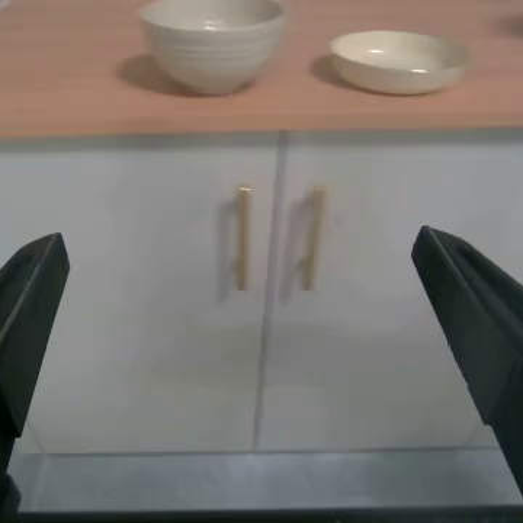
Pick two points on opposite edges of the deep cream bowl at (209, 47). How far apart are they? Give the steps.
Physical span ≈ 11.5 cm
Edges: (148, 47), (275, 47)
Apparent span = 275 - 148 = 127 px
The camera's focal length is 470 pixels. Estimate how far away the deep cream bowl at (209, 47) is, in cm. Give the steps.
Depth = focal length · physical span / apparent span = 470 · 11.5 / 127 = 42.6 cm
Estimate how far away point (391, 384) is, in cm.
72.3
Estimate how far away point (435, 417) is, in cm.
79.7
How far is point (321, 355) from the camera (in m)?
0.667
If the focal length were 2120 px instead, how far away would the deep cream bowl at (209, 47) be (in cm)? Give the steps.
Depth = focal length · physical span / apparent span = 2120 · 11.5 / 127 = 192.0 cm
